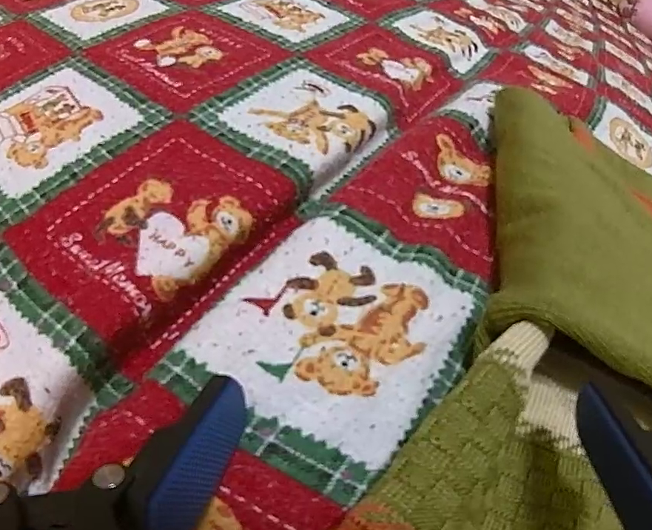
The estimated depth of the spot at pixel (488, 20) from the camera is 384mm.
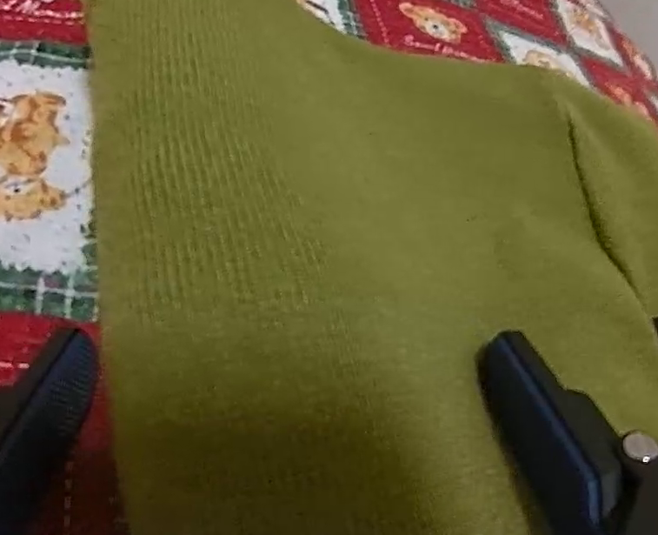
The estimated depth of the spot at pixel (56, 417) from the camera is 84mm.
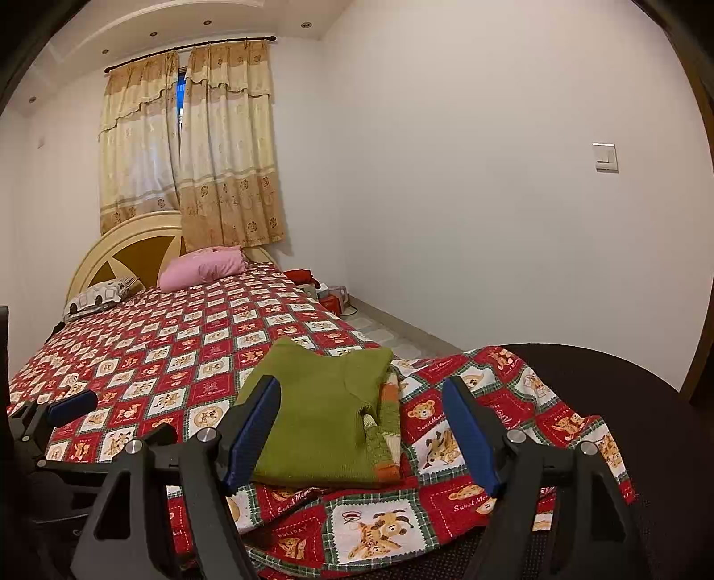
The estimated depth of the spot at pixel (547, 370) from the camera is 374mm.
